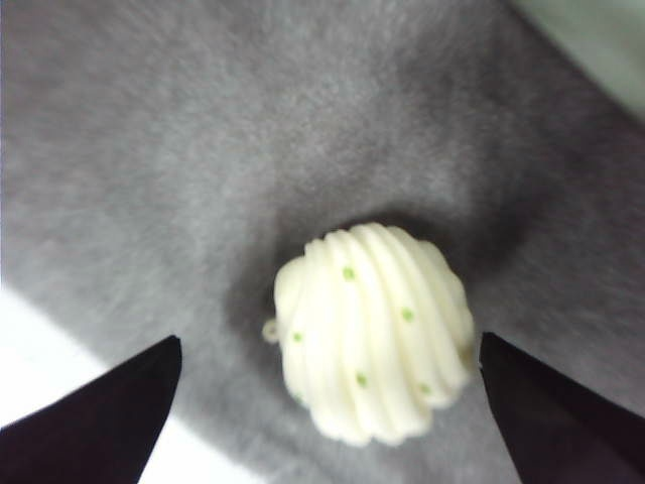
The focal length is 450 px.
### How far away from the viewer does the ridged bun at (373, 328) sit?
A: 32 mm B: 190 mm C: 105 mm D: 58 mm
C: 105 mm

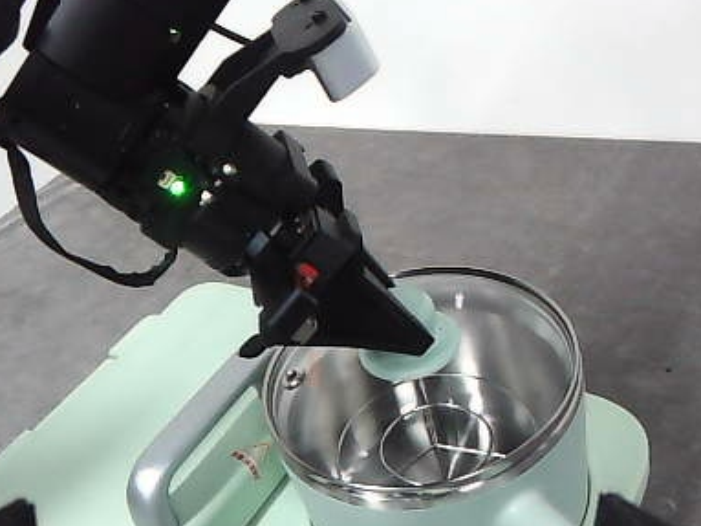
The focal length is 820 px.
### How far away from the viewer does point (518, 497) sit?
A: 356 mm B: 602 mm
A: 356 mm

